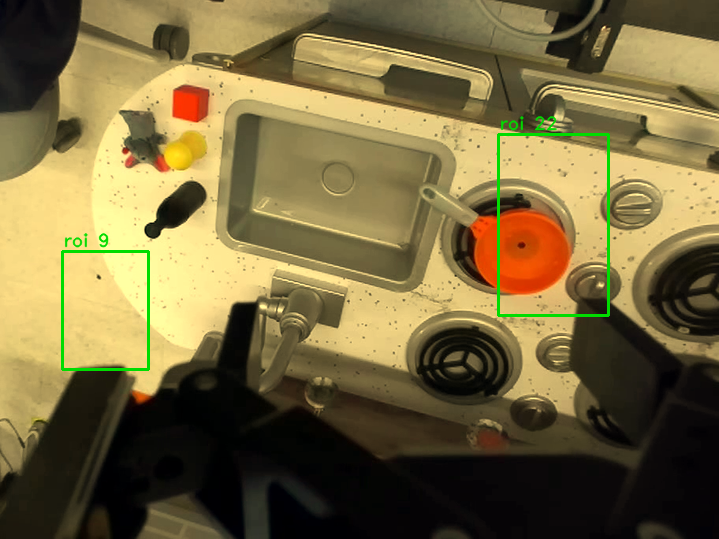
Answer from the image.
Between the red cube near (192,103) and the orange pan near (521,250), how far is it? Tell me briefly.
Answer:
37.2 centimetres or so.
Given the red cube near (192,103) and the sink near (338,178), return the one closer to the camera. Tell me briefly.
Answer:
The closer one is the red cube.
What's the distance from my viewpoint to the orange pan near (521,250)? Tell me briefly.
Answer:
Depth: 59.3 centimetres.
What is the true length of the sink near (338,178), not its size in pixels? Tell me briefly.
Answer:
around 25.0 centimetres
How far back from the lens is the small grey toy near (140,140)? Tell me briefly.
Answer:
The camera is 63.1 centimetres from the small grey toy near (140,140).
